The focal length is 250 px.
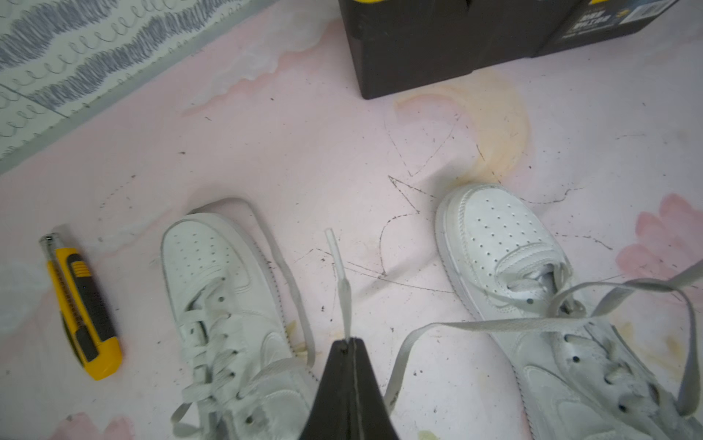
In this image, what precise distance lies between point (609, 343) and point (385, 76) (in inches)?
10.38

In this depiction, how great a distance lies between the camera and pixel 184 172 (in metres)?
0.29

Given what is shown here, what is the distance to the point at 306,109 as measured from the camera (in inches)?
11.56

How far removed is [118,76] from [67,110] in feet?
0.25

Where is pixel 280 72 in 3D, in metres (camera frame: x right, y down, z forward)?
(-0.082, -0.164, 0.304)

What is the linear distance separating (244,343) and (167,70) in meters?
0.33

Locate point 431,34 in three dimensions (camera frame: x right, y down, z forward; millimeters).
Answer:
(72, -142, 209)

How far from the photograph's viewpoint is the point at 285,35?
0.31m

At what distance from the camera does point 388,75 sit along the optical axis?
0.25 meters

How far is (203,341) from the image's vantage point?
0.18 meters

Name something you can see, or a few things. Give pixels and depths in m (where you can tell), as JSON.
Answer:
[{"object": "shoes", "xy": [506, 236], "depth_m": 0.199}, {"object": "laces", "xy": [494, 324]}, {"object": "desk", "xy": [341, 152], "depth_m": 0.283}, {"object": "knife", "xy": [82, 309], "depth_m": 0.249}]

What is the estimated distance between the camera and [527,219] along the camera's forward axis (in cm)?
20.7

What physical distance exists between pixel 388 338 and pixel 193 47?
41.2cm

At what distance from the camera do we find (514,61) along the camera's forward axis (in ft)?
0.95

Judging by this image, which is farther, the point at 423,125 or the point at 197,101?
the point at 197,101

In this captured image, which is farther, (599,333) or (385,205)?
(385,205)

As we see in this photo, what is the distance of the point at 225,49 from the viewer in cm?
31.3

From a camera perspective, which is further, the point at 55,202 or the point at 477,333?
the point at 55,202
